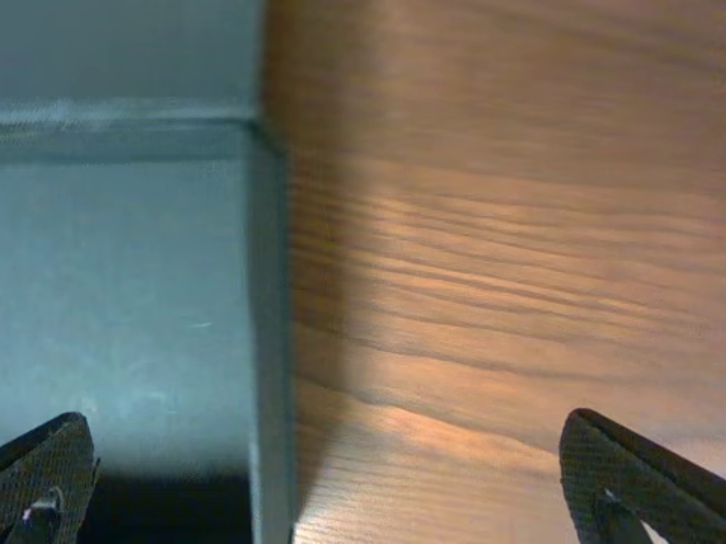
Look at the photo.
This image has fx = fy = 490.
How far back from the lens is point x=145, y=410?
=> 22.2 cm
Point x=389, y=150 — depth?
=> 21.2 cm
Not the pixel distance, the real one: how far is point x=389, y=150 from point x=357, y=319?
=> 7.5 cm
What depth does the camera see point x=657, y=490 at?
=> 6.9 cm
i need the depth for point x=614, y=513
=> 7.8 cm
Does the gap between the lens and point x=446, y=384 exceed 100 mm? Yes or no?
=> Yes
